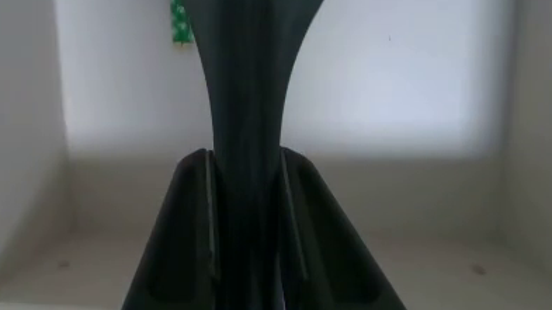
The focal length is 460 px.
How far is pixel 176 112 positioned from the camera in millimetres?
359

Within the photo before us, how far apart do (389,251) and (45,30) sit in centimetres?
30.6

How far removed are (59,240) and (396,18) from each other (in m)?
0.306

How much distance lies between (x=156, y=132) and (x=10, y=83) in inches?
4.53

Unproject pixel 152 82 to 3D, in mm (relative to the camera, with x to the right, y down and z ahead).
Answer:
(-99, -58, 356)

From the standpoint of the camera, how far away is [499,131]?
35.7 centimetres

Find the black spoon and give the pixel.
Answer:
[256, 7]

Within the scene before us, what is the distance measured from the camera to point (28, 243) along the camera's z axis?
0.308m

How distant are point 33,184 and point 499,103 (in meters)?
0.342

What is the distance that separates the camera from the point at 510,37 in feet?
1.127

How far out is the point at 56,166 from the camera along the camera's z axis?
0.345m

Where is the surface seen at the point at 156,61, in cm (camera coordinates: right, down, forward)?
(-9.4, -7.4, 35.2)

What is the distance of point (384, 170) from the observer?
14.39 inches

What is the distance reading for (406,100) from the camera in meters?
0.358

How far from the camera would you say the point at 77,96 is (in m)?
0.358
